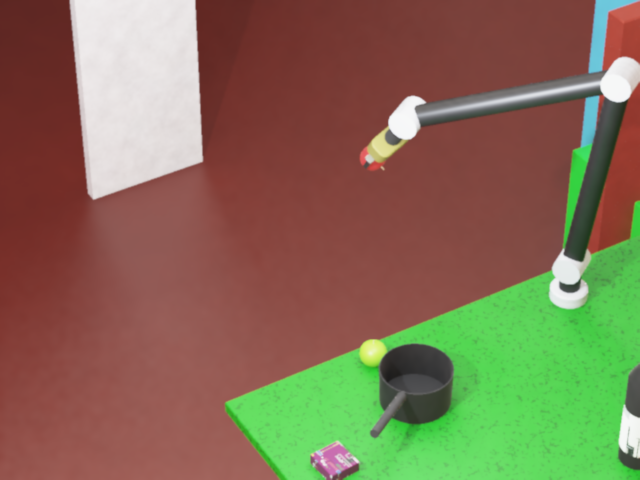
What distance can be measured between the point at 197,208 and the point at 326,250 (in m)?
0.465

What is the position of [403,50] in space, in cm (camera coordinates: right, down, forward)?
(29.8, -67.7, 702.8)

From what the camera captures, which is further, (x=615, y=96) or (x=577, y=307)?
(x=577, y=307)

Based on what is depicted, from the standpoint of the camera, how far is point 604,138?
4402 mm

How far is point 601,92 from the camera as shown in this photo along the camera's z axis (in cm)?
432.6

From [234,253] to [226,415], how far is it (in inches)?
28.46

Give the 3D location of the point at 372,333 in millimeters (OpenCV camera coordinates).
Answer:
(156, 278, 5852)

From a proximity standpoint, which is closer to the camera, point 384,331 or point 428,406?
point 428,406

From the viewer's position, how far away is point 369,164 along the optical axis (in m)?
4.738

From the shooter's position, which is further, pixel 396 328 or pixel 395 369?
pixel 396 328

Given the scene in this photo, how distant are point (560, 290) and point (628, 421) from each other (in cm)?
56.2

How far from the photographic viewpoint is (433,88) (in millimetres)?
6843

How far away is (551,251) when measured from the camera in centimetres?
615.0

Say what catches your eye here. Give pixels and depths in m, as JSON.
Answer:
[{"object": "pot", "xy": [414, 385], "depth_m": 4.515}]

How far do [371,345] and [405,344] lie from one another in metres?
0.092

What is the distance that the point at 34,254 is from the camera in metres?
6.140

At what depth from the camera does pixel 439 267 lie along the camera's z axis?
6.089 meters

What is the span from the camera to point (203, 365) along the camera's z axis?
574.4 cm
